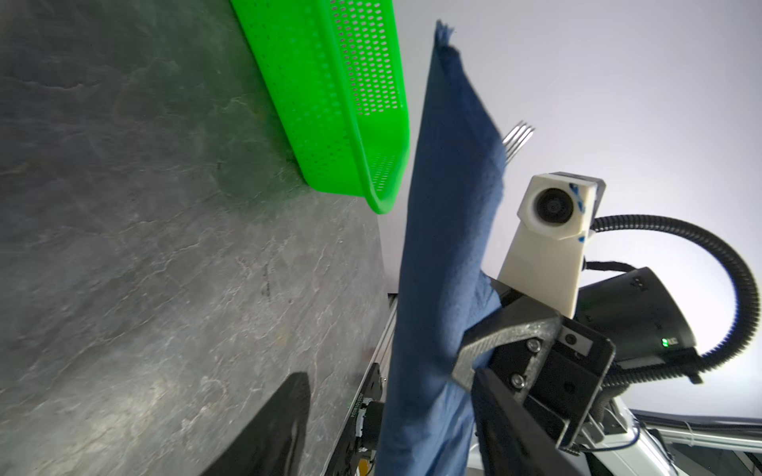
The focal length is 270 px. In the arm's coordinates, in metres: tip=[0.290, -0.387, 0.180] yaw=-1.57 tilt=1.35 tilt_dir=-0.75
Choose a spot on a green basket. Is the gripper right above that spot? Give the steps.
Green basket: pixel (324, 45)
Spot straight below the gripper: (383, 388)
Error right in the image ≈ 0.031 m (as if seen from straight overhead; perspective puts the point's pixel left of the landing spot)
Error up in the image ≈ 0.216 m
Image right, in the arm's axes = (cos(yaw), sin(yaw)) = (cos(-1.57), sin(-1.57)) = (0.001, -1.000)
Image up, in the arm's axes = (-sin(yaw), cos(yaw)) = (1.000, 0.001)
Move = error right · image right + error up · image up = 0.031 · (0.001, -1.000) + 0.216 · (1.000, 0.001) = (0.216, -0.031) m
New position = tip + move = (0.290, -0.387) + (0.216, -0.031) = (0.506, -0.418) m
Distance to move = √(0.216² + (-0.031)²) = 0.218 m
Lined up (within 0.02 m)? 0.218 ≥ 0.02, so no
